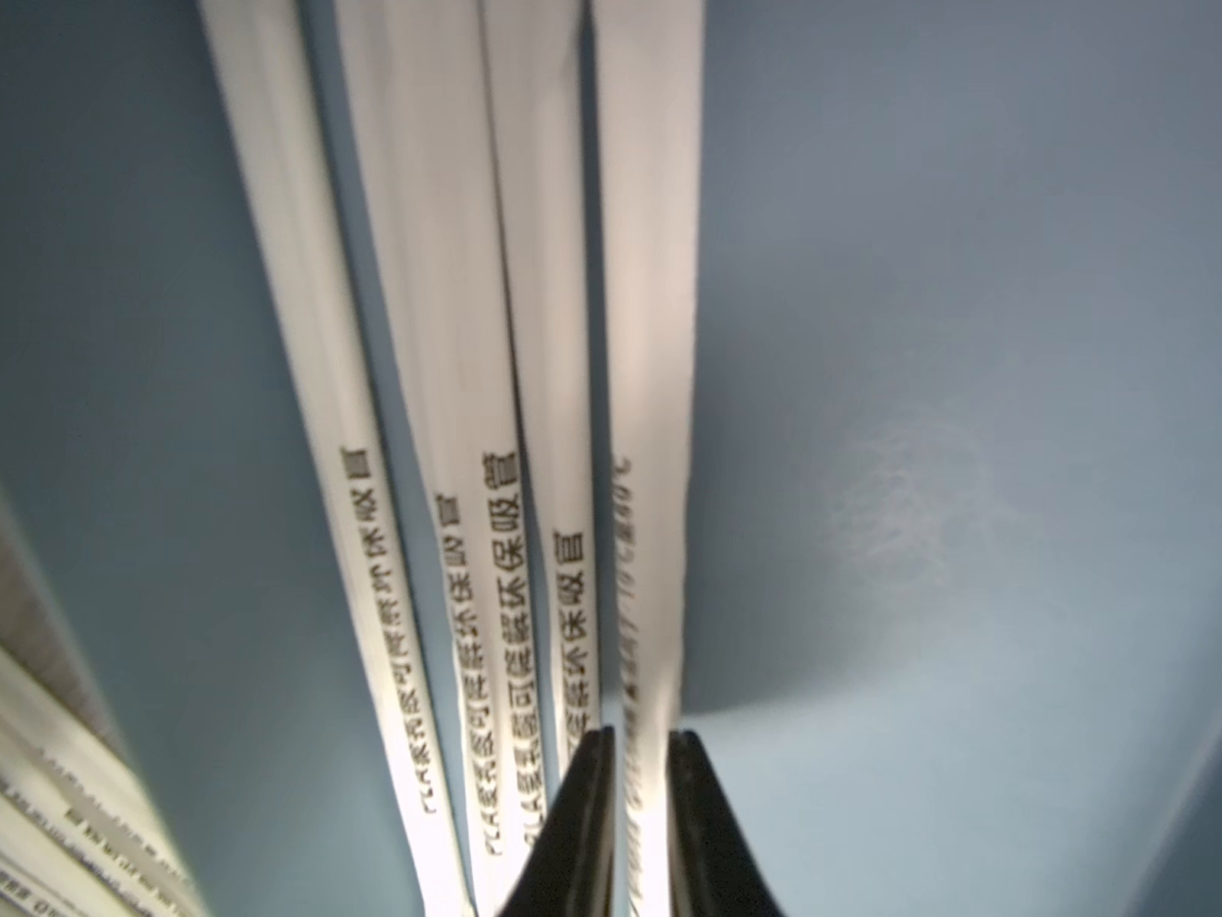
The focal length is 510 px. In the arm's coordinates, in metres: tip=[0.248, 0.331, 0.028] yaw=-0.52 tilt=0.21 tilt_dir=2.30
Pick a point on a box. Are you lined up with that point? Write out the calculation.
Box: pixel (1055, 358)
Where the gripper would land: (665, 727)
Error right in the picture: about 0.053 m
Error up in the picture: about 0.068 m
Picture right, in the arm's axes = (cos(yaw), sin(yaw)) = (cos(-0.52), sin(-0.52)) = (0.868, -0.497)
Picture up, in the arm's axes = (-sin(yaw), cos(yaw)) = (0.497, 0.868)
Move = error right * picture right + error up * picture up = 0.053 * (0.868, -0.497) + 0.068 * (0.497, 0.868) = (0.080, 0.033) m
Target = tip + move = (0.248, 0.331) + (0.080, 0.033) = (0.328, 0.364) m
Distance to move = sqrt(0.080^2 + 0.033^2) = 0.087 m
Lined up (within 0.02 m)? 0.087 >= 0.02, so no
